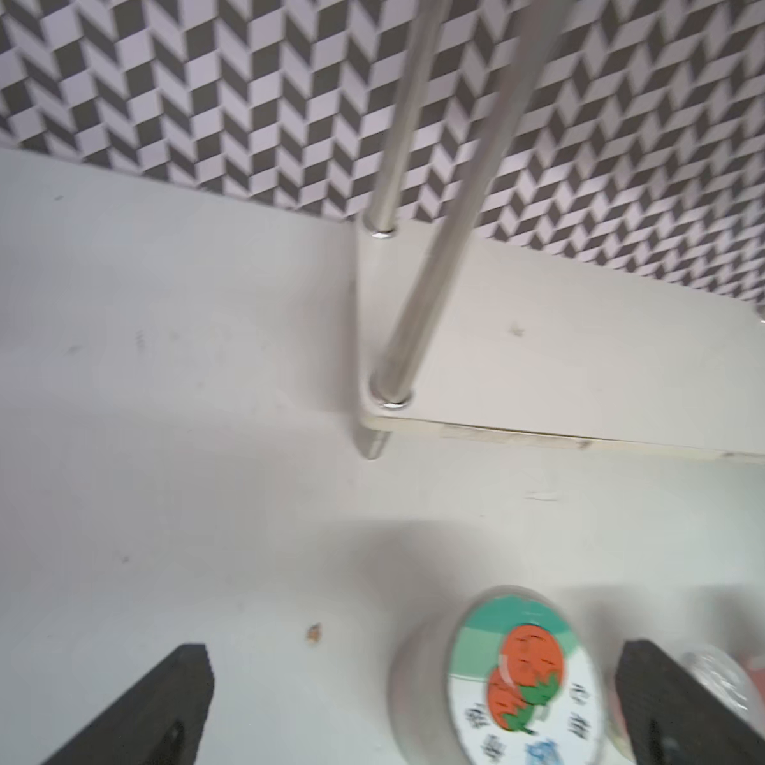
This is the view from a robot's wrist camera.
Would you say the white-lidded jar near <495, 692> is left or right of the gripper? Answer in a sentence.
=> Aligning the TCP with the white-lidded jar near <495, 692> requires a shift to the right.
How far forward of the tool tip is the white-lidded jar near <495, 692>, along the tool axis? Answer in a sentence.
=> The fingertips would draw level with the white-lidded jar near <495, 692> after a forward move of 5.3 centimetres.
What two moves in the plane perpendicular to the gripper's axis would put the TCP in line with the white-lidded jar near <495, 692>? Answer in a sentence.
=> The in-plane displacement from the gripper axis to the white-lidded jar near <495, 692> amounts to 4.3 centimetres to the right and 9.9 centimetres down.
